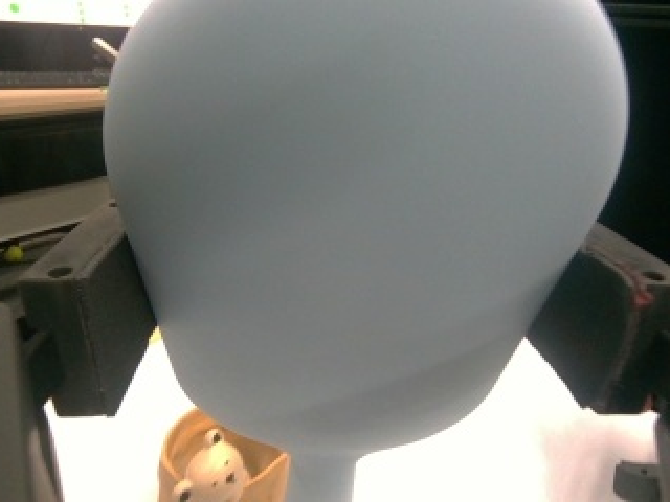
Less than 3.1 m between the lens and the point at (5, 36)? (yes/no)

Yes

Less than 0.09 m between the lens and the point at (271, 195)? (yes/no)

Yes

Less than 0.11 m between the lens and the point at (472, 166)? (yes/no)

Yes

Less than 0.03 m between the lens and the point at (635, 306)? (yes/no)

No

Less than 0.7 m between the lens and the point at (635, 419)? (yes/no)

Yes

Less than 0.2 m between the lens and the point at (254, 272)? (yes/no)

Yes

